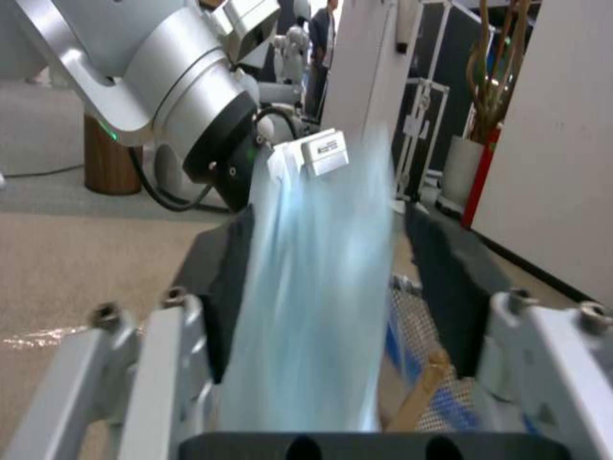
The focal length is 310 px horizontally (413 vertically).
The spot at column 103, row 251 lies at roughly 102 cm from the camera.
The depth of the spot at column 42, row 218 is 111 cm.
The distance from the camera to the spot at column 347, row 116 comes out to 223 cm.
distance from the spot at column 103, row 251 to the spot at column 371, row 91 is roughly 166 cm
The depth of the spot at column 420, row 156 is 249 cm.
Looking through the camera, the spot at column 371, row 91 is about 204 cm away.
